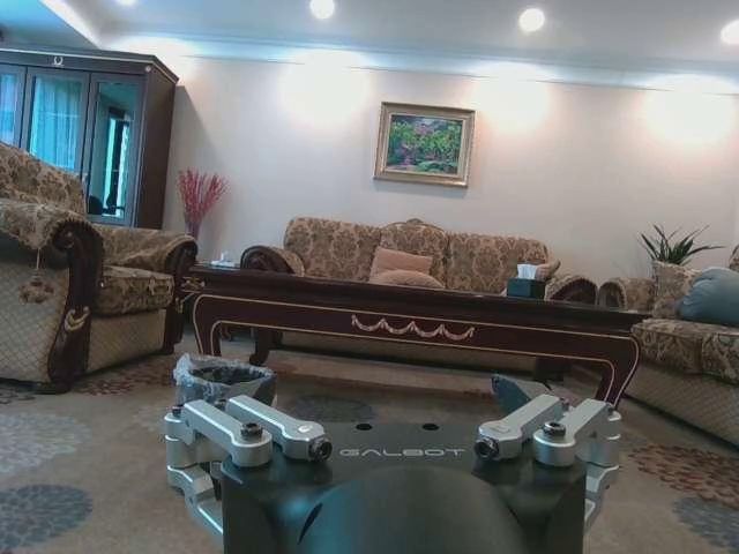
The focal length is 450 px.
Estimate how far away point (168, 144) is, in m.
3.89
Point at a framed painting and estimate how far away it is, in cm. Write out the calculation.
Location: (424, 143)
Edges: (378, 140), (470, 148)
Size in the image = sqrt((470 - 378)**2 + (148 - 140)**2) = 92 px
Real size ~ 77.6 cm
Depth = focal length * real size / size in the image = 450 * 77.6 / 92 = 379.6 cm
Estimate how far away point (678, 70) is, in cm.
369.4
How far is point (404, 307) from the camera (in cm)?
168.7
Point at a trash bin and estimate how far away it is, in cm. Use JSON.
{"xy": [211, 369], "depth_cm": 119.8}
